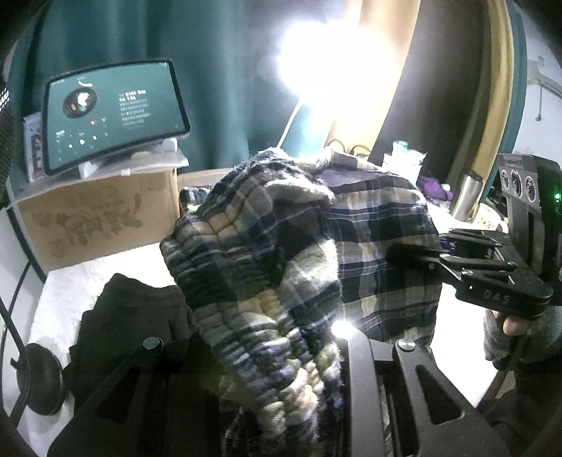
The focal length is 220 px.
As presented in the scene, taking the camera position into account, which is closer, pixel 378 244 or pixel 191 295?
pixel 191 295

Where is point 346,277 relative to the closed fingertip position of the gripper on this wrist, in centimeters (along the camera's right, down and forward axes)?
(4.9, -0.1, 2.1)

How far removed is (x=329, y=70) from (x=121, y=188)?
42.5 cm

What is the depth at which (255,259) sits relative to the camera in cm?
7.2

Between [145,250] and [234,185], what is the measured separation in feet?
0.916

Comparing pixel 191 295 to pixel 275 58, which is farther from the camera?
pixel 275 58

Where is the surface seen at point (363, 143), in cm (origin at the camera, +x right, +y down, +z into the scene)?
(23.0, -24.5, 53.1)

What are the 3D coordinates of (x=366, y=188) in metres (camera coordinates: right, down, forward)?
(0.071, -0.036, 0.166)

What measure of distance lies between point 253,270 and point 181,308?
17.5 cm

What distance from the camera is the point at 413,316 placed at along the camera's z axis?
152mm

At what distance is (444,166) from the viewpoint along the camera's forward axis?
756 millimetres

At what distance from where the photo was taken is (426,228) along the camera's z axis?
158 millimetres

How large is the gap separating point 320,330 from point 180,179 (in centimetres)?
37.7

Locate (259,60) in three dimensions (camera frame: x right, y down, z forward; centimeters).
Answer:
(-3.9, -31.2, 30.0)

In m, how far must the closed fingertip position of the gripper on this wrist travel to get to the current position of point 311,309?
0.060

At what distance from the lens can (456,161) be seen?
0.729 m

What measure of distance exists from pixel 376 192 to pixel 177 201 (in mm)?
258

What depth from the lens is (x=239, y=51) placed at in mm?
280

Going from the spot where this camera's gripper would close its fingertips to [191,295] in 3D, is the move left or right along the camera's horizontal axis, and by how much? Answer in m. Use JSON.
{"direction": "left", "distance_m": 0.028}

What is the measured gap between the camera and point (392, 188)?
0.554 ft

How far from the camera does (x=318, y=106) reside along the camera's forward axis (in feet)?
1.164

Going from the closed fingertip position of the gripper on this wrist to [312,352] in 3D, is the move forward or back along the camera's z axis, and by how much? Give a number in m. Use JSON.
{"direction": "back", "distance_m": 0.065}

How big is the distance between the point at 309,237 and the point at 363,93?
524 mm

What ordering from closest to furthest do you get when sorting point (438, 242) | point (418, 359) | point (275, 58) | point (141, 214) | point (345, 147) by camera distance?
point (418, 359) → point (438, 242) → point (141, 214) → point (275, 58) → point (345, 147)

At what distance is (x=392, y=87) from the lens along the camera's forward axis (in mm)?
417

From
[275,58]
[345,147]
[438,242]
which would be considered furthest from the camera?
[345,147]

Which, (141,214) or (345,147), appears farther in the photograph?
(345,147)
